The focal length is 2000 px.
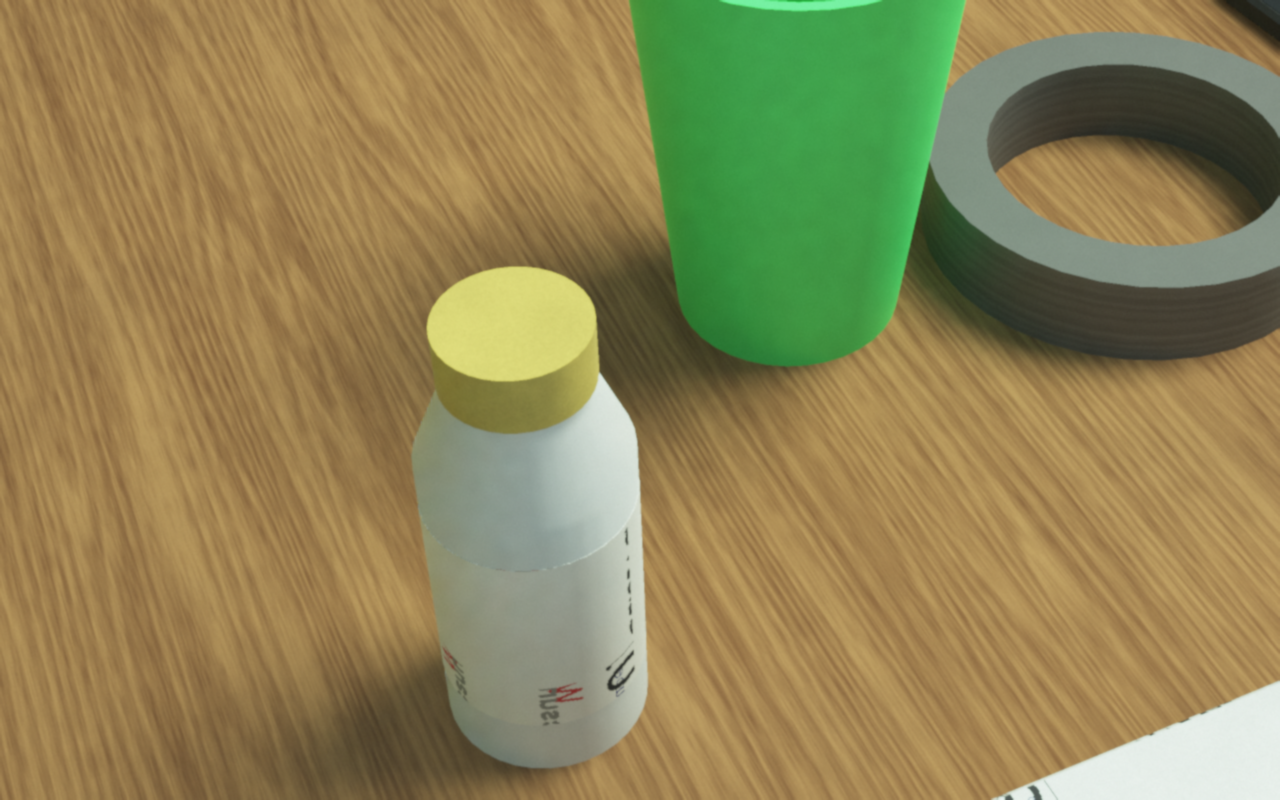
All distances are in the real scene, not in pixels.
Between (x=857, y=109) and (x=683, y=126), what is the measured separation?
0.134 feet

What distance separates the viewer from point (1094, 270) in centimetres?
48.4

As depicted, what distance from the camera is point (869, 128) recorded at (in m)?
0.44

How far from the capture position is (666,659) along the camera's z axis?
434mm

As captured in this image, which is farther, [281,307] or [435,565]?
[281,307]

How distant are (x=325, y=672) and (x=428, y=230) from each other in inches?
5.86

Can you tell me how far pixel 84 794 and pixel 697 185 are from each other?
0.19 metres

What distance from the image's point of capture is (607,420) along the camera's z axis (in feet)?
1.20

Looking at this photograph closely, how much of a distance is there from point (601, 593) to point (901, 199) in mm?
137

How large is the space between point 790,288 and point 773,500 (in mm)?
51

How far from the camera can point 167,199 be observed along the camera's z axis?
0.55 meters

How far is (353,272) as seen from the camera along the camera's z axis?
0.53 meters

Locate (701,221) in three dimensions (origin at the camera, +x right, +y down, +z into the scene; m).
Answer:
(0.014, -0.042, 0.470)

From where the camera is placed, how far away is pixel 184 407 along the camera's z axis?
494 millimetres

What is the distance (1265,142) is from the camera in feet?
1.73

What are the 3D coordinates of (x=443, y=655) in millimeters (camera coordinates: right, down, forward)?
(-40, 52, 410)

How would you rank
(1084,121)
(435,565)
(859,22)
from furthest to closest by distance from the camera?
1. (1084,121)
2. (859,22)
3. (435,565)

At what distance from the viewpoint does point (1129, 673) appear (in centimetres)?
42.8

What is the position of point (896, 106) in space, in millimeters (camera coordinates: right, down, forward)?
(56, -64, 439)

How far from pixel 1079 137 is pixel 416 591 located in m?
0.24

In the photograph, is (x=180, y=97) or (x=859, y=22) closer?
(x=859, y=22)

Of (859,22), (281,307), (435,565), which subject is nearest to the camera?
(435,565)
